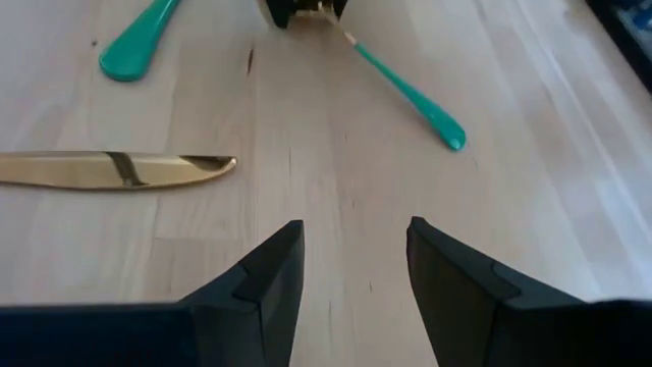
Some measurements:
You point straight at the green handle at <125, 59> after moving 12.0 centimeters left and 5.6 centimeters up.
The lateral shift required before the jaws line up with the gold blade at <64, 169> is 12.7 centimeters left.
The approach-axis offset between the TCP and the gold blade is 4.3 centimeters.
